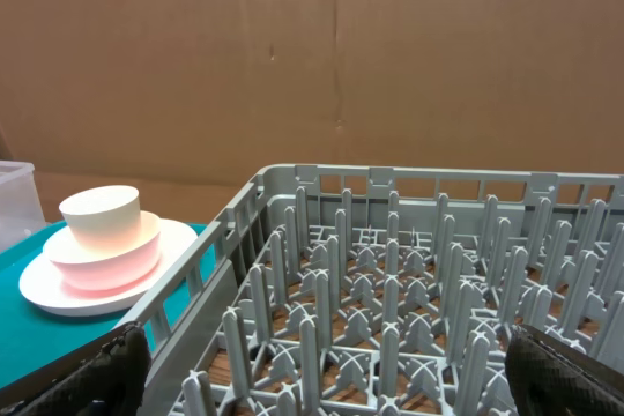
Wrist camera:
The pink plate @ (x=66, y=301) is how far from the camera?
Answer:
about 0.370m
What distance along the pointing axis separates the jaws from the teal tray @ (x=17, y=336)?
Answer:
about 0.197m
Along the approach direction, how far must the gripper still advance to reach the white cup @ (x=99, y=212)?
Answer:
about 0.273m
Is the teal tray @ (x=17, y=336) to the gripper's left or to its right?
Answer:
left
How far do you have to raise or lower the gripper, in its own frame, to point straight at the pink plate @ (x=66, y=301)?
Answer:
0.168m down
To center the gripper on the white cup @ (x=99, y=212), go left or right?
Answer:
left
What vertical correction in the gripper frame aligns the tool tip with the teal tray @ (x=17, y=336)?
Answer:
0.190m down
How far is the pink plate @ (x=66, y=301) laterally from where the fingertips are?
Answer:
0.261m left
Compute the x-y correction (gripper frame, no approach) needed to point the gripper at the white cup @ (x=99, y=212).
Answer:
0.235m left, 0.093m down
